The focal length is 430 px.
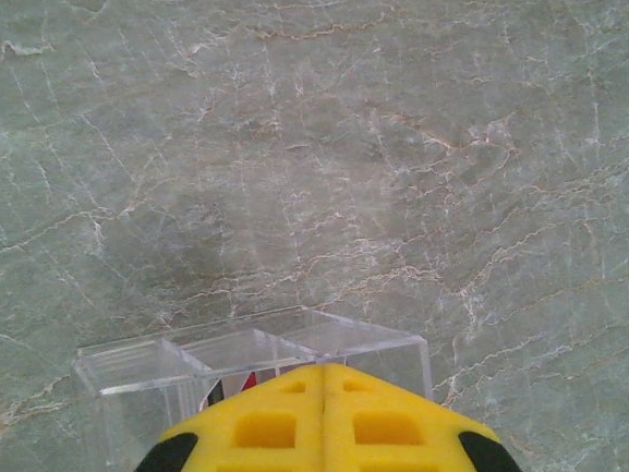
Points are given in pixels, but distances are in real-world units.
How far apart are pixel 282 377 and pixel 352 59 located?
157mm

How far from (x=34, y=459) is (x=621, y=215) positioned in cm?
31.0

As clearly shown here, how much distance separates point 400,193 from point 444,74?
0.211ft

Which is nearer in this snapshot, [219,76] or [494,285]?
[219,76]

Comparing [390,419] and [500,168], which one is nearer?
[390,419]

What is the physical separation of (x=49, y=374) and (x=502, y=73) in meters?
0.25

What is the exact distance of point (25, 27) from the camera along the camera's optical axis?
0.16m

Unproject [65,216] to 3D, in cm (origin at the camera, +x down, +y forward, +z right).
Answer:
(-0.8, 16.4, -9.5)

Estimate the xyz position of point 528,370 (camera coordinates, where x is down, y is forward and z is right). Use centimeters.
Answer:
(7.2, 22.6, 11.4)

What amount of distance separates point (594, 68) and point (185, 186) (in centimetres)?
23.2

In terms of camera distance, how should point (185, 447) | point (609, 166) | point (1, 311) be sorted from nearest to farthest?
point (185, 447) < point (1, 311) < point (609, 166)

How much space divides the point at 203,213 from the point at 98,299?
0.171ft

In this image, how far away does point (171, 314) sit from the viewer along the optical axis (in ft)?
0.58

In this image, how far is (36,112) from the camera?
0.16 metres

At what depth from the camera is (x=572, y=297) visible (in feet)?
0.77

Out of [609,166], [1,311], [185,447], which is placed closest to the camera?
[185,447]

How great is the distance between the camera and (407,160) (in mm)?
203

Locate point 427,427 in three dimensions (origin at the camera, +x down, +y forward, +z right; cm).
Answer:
(3.0, 6.6, 1.7)

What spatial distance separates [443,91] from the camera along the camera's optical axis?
207mm

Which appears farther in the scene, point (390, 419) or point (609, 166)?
point (609, 166)

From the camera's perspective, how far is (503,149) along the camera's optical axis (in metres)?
0.22

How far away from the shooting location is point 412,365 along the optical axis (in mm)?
206

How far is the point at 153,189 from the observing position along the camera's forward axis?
0.565ft
